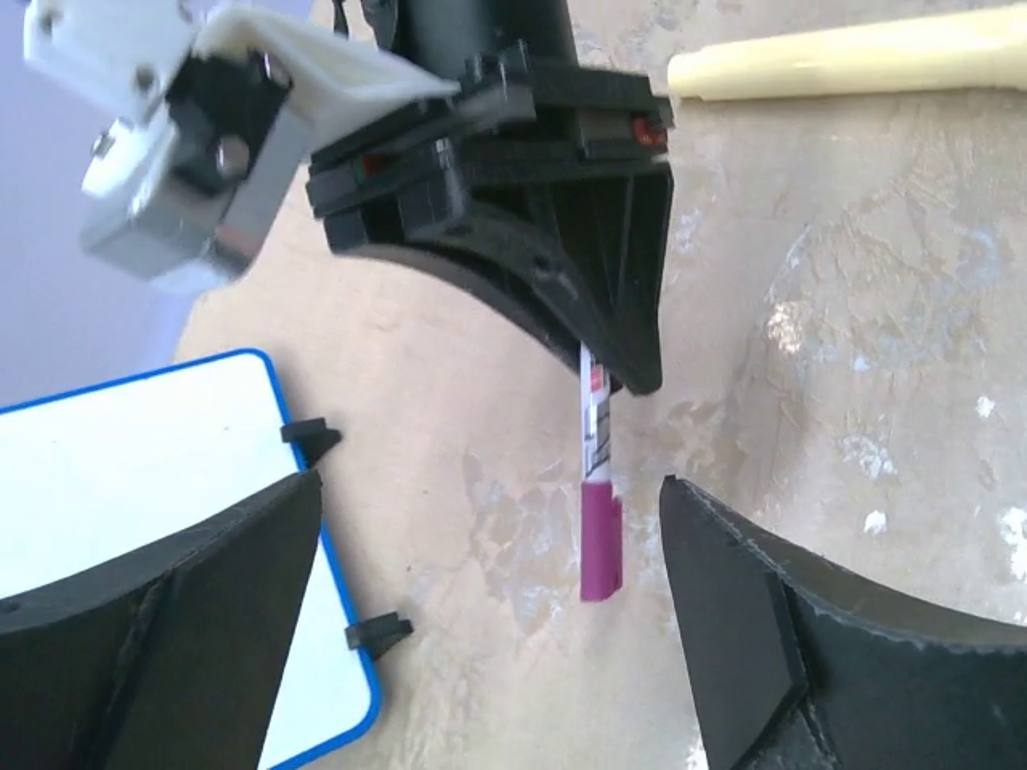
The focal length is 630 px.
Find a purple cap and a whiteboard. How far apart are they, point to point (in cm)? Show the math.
Purple cap: pixel (600, 509), depth ≈ 21.4 cm
Whiteboard: pixel (113, 466), depth ≈ 41.5 cm
Difference in the image plane ≈ 30.2 cm
Depth difference = 41.5 − 21.4 = 20.1 cm
Straight-line distance = √(difference in the image plane² + depth difference²) = √(30.2² + 20.1²) = 36.3 cm
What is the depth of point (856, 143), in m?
0.344
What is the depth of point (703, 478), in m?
0.325
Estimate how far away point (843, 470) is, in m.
0.296
